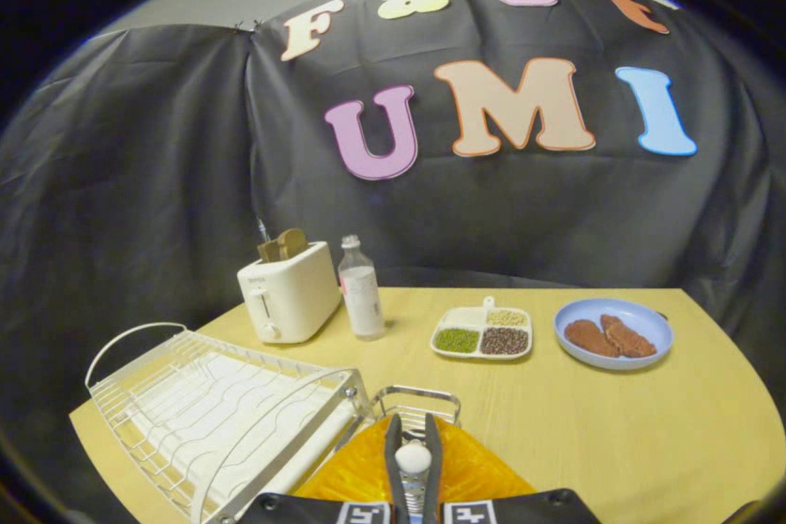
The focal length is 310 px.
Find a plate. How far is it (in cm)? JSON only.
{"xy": [469, 318], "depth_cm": 54.3}
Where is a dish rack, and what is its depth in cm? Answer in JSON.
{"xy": [227, 415], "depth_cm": 37.2}
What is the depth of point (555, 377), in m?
0.376
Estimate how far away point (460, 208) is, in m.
0.764
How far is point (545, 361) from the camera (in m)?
0.413
